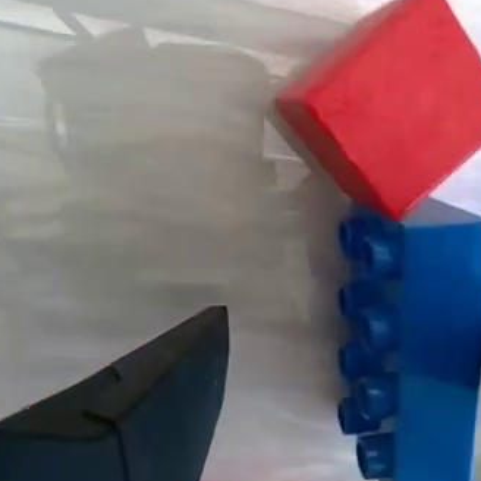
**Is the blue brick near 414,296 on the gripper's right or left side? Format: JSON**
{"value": "right"}

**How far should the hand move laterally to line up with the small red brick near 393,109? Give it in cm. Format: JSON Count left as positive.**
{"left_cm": -0.4}

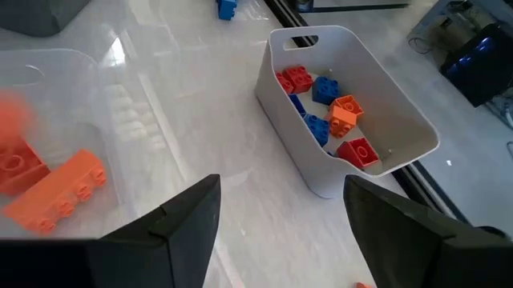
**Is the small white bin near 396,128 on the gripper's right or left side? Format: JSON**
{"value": "right"}

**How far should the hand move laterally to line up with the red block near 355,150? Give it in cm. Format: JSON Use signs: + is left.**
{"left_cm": -9.8}

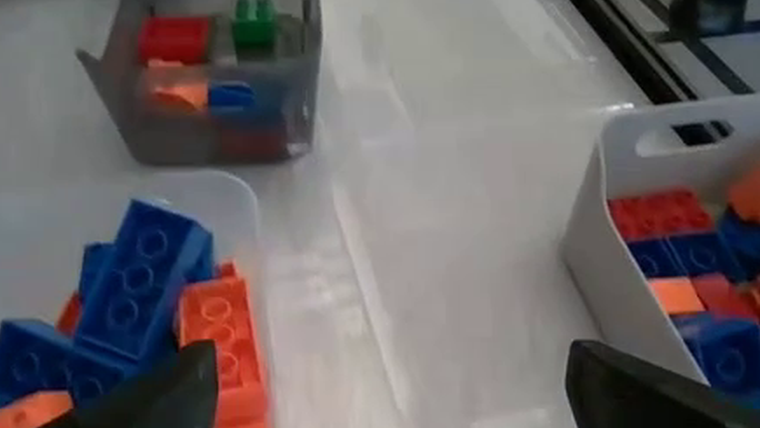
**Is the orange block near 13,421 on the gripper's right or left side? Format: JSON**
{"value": "left"}

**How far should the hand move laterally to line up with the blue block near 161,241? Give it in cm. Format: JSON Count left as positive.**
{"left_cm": 8.8}

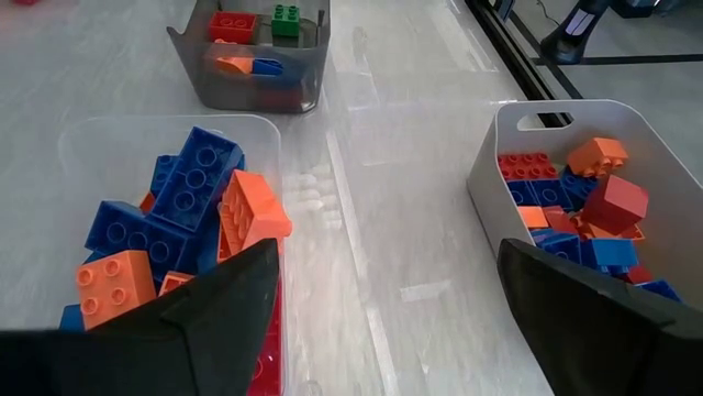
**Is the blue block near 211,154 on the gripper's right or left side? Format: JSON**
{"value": "left"}

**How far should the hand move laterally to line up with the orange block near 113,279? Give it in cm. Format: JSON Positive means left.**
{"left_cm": 14.4}

